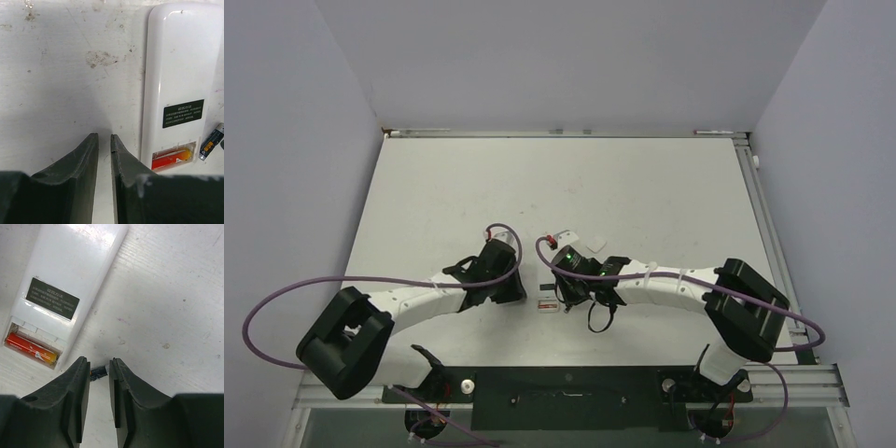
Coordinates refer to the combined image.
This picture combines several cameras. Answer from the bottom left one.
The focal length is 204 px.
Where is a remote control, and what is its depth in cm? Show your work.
Pixel: (60, 294)
Endpoints: (26, 268), (93, 300)
Span in pixels = sqrt((93 - 26)^2 + (300 - 268)^2) = 74 px
Actual span ≈ 5.2 cm
Depth = focal length * actual span / span in pixels = 204 * 5.2 / 74 = 14.3 cm
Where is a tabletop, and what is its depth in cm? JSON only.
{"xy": [196, 317], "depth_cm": 16.0}
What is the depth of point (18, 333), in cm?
16.8
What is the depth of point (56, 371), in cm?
17.8
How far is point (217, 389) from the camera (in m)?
0.175
